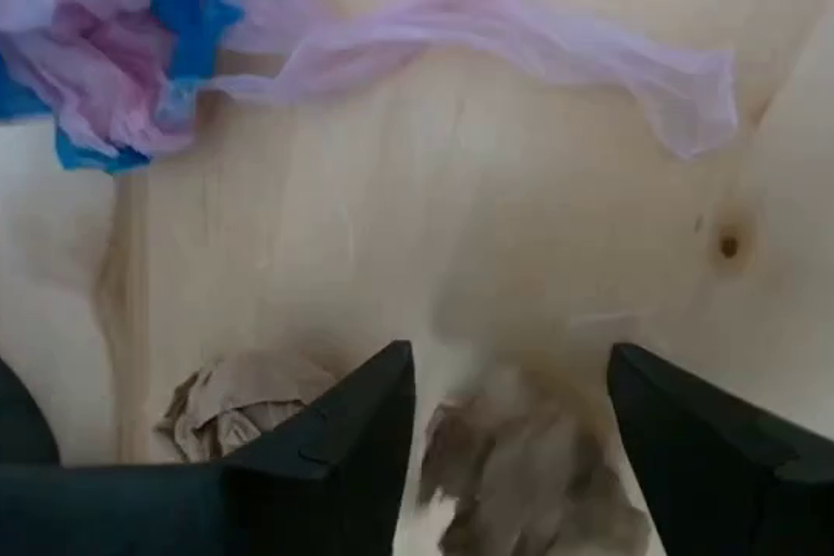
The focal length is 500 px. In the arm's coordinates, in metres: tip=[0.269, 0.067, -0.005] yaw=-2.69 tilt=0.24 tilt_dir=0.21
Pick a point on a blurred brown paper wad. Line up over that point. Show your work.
Blurred brown paper wad: at (516, 462)
Where the gripper would land: (522, 365)
Gap right in the picture ≈ 0.000 m
Gap up in the picture ≈ -0.022 m
Picture right, in the arm's axes = (cos(yaw), sin(yaw)) = (cos(-2.69), sin(-2.69)) = (-0.900, -0.436)
Picture up, in the arm's axes = (-sin(yaw), cos(yaw)) = (0.436, -0.900)
Move = gap right × picture right + gap up × picture up = 0.000 × (-0.900, -0.436) + (-0.022) × (0.436, -0.900) = (-0.010, 0.020) m
New position = tip + move = (0.269, 0.067) + (-0.010, 0.020) = (0.259, 0.087) m
Length of the move = √((-0.010)² + 0.020²) = 0.022 m
Lined up before the move (within 0.02 m)? 0.022 ≥ 0.02, so no
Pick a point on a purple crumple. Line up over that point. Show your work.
Purple crumple: at (84, 62)
Where the gripper would land: (522, 365)
Gap right in the picture ≈ -0.093 m
Gap up in the picture ≈ 0.065 m
Picture right, in the arm's axes = (cos(yaw), sin(yaw)) = (cos(-2.69), sin(-2.69)) = (-0.900, -0.436)
Picture up, in the arm's axes = (-sin(yaw), cos(yaw)) = (0.436, -0.900)
Move = gap right × picture right + gap up × picture up = -0.093 × (-0.900, -0.436) + 0.065 × (0.436, -0.900) = (0.112, -0.018) m
New position = tip + move = (0.269, 0.067) + (0.112, -0.018) = (0.381, 0.049) m
Length of the move = √(0.112² + (-0.018)²) = 0.113 m
Lined up before the move (within 0.02 m)? 0.113 ≥ 0.02, so no
